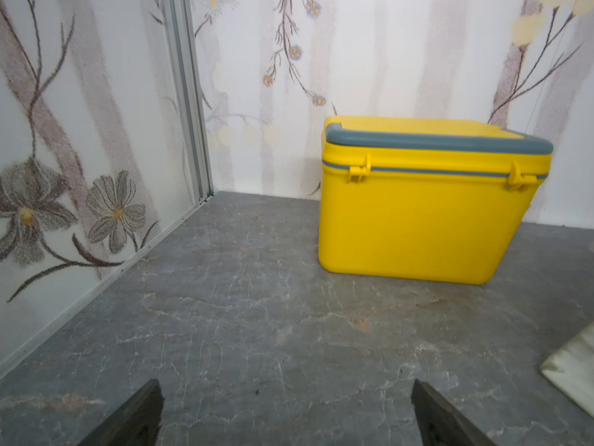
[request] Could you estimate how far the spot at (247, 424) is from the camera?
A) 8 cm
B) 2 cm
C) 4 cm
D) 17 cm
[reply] D
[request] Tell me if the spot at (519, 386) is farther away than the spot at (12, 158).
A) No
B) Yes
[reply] A
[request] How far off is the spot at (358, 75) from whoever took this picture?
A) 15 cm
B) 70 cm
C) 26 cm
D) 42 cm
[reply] D
